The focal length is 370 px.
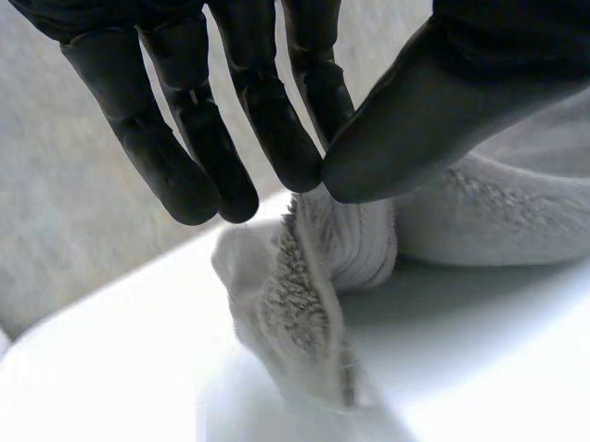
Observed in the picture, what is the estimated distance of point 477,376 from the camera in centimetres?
17.4

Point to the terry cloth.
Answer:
(304,287)

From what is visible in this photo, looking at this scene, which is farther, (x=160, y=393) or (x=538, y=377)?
(x=160, y=393)

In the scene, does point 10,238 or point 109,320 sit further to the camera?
point 10,238

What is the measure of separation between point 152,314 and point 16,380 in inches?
6.71

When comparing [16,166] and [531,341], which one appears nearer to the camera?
[531,341]

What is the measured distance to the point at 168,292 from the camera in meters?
0.439

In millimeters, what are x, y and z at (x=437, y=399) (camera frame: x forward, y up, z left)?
(171, -85, -68)

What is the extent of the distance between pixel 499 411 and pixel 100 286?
22.73 inches

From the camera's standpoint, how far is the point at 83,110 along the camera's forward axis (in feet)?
1.704

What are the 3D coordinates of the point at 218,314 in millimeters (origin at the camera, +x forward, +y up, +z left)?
(336, -87, 71)

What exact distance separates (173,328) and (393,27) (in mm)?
642

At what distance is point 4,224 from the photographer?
1.678 ft

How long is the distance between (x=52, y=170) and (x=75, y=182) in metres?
0.033

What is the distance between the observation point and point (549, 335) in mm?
179

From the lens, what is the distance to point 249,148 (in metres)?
0.620

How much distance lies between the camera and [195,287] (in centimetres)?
41.5

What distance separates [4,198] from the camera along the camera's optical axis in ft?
1.659
